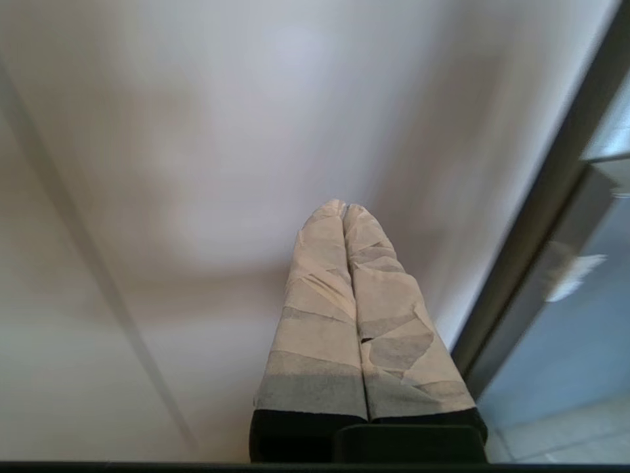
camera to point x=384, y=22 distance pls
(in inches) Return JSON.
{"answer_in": 13.8}
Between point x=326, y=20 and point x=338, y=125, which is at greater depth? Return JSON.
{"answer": "point x=338, y=125"}
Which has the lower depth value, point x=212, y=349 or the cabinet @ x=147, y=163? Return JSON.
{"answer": "cabinet @ x=147, y=163"}
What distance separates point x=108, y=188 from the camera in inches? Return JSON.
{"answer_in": 15.2}
